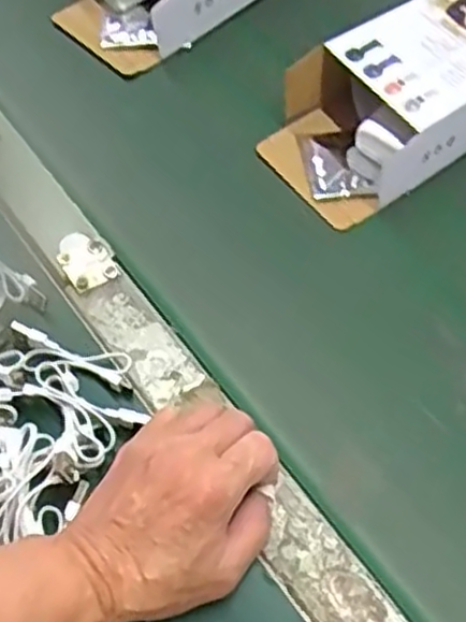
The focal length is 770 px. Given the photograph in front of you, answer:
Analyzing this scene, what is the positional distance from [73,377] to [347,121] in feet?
0.917

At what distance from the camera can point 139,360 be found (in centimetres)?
46.0

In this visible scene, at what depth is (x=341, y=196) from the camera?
1.763ft

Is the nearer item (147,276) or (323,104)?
(147,276)

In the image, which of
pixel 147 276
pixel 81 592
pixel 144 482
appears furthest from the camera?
pixel 147 276

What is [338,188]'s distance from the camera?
0.540 metres

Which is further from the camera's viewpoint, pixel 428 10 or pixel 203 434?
pixel 428 10

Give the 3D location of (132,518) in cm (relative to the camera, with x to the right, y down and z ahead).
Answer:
(-4.8, 9.9, 36.3)

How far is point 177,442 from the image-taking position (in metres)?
0.388

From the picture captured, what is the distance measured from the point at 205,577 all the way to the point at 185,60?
1.336ft

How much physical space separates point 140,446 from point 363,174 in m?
0.271

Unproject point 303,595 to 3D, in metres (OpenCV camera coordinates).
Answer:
(0.037, 0.148, 0.392)

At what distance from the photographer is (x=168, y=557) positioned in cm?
35.7

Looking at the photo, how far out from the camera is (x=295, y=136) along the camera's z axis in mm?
564

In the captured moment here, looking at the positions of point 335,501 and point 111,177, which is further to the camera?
point 111,177

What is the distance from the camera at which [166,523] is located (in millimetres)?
360

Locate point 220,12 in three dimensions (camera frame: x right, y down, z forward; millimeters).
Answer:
(-10, -234, 620)

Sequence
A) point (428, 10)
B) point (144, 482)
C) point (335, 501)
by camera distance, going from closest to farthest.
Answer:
point (144, 482) → point (335, 501) → point (428, 10)

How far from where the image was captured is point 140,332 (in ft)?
1.555

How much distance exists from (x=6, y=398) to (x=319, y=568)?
0.195 m

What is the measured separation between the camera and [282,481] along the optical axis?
0.422 metres

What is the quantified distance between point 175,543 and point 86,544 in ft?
0.138

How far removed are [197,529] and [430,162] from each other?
0.313m
